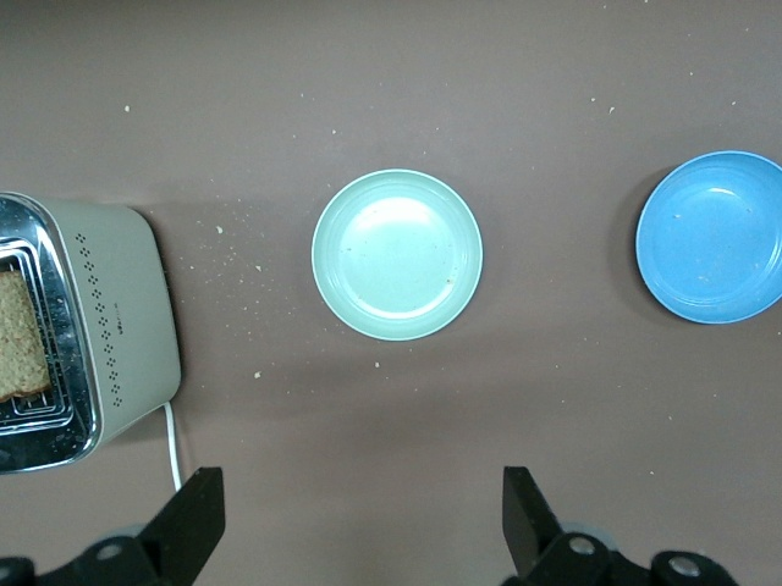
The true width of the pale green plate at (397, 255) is 20.0 cm.
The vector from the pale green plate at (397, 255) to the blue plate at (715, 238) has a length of 37.8 cm.
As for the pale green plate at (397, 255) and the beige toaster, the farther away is the pale green plate.
